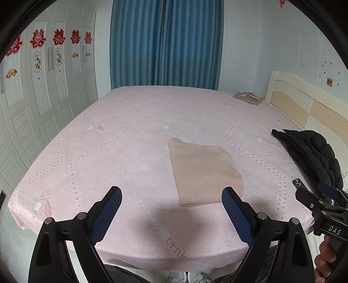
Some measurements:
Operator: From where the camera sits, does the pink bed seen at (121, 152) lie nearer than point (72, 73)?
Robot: Yep.
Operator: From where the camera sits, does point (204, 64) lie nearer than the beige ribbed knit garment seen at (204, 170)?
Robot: Nope.
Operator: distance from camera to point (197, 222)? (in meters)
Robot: I'd say 0.307 meters.
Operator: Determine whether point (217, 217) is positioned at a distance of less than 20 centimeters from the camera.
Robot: Nope.
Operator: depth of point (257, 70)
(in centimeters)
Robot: Estimated at 172.4 centimeters.
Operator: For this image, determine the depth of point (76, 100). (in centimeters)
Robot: The camera is 150.9 centimeters from point (76, 100).
